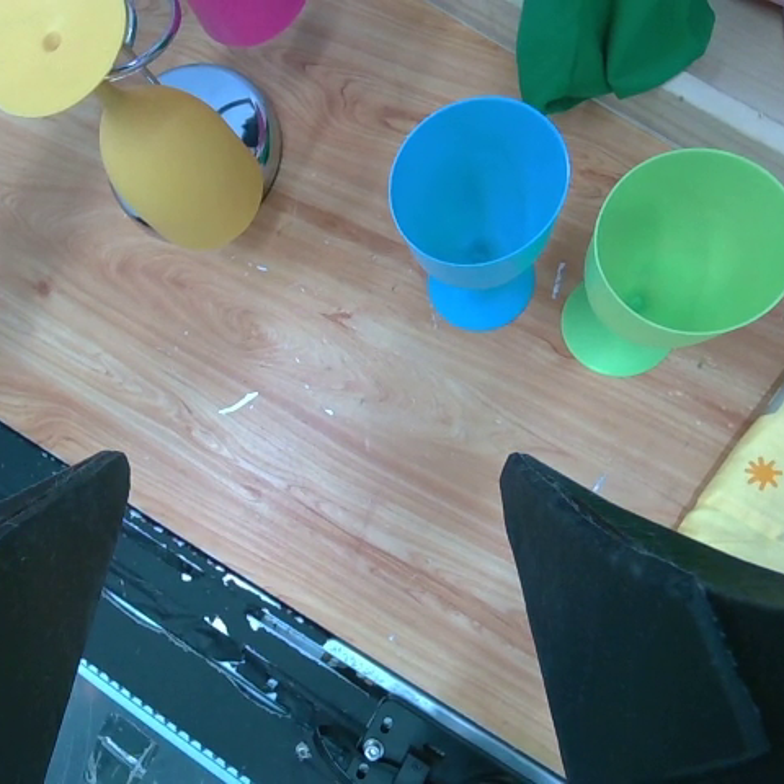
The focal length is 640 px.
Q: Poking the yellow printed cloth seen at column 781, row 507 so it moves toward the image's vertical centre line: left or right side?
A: right
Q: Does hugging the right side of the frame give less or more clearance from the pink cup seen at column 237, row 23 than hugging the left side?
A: more
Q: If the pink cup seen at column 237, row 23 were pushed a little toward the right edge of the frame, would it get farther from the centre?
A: no
